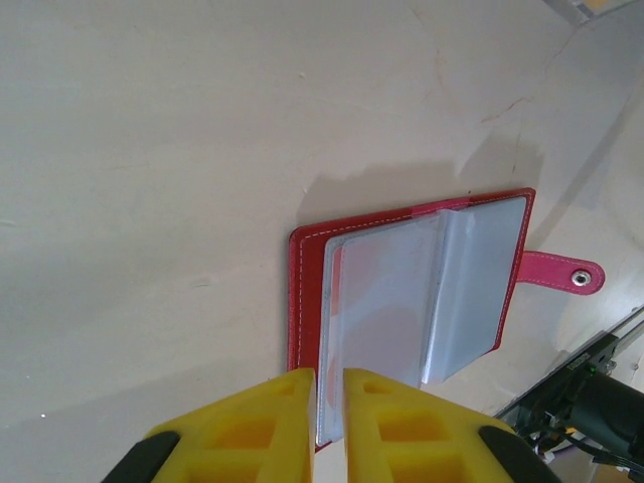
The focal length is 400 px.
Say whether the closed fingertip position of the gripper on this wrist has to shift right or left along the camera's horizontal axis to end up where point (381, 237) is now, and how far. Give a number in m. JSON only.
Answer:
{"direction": "right", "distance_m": 0.021}

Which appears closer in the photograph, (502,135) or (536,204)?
(502,135)

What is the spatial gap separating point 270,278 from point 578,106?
0.21m

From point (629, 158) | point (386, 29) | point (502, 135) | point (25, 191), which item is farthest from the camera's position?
point (629, 158)

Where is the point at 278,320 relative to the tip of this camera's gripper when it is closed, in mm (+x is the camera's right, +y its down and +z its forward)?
(-17, -6, 49)

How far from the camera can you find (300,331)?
0.14 meters

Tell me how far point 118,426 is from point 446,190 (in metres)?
0.15

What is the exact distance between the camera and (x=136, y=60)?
0.09 metres

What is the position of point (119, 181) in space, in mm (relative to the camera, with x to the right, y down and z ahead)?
(-50, -15, 97)

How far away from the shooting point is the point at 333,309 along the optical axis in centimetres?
14.7

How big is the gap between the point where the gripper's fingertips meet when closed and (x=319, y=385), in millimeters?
68

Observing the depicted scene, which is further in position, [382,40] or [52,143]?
[382,40]

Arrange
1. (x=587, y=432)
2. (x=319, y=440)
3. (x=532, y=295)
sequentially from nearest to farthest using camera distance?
(x=319, y=440)
(x=532, y=295)
(x=587, y=432)

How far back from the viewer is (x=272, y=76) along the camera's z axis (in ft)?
0.37

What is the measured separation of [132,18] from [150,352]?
88 millimetres

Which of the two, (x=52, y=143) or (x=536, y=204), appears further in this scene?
(x=536, y=204)

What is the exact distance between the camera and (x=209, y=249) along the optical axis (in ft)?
0.39

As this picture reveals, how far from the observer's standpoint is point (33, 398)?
101 millimetres

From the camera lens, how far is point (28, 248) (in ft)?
0.30

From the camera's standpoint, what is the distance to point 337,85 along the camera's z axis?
126mm

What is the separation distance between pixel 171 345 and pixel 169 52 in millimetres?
82

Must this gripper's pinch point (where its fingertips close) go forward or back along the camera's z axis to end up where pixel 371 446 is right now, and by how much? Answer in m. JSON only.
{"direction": "back", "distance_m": 0.034}

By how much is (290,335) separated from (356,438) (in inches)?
3.24

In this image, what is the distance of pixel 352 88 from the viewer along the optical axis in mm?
130

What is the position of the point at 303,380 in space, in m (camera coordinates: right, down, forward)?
(-0.004, 0.029, 0.082)

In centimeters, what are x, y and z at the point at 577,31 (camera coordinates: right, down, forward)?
(13.2, -10.8, 20.3)

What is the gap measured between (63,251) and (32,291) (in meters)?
0.01
